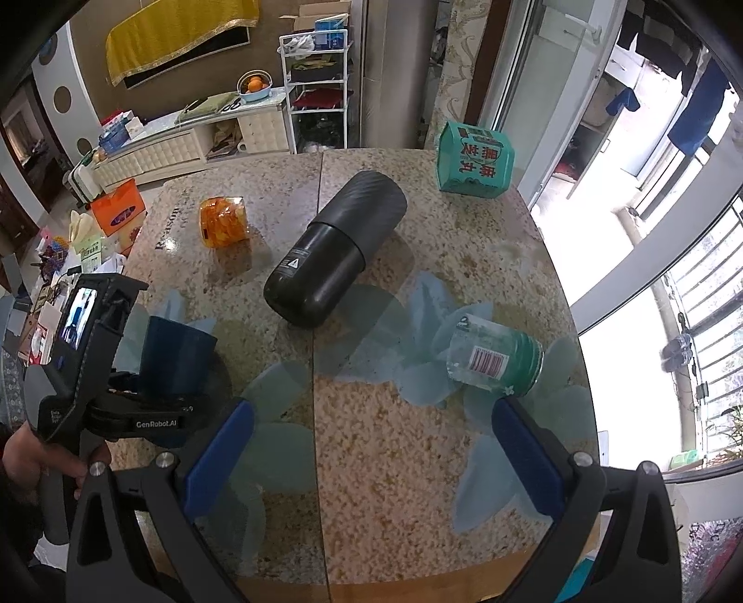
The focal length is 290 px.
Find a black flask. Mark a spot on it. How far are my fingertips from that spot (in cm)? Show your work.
Where the fingertips would meet: at (377, 395), depth ≈ 12.9 cm
Black flask: at (308, 283), depth ≈ 24.1 cm
Ahead = object depth - fingertip depth = 24.1 - 12.9 = 11.2 cm
Right of the fingertips ≈ -5.8 cm
Down from the fingertips ≈ -6.5 cm
Total distance = sqrt(ahead^2 + right^2 + down^2) = sqrt(11.2^2 + (-5.8)^2 + (-6.5)^2) = 14.2 cm
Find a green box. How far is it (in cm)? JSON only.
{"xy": [476, 157], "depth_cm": 31.3}
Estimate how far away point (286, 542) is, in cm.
19.9
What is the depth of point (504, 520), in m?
0.213
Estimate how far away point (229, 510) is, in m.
0.207
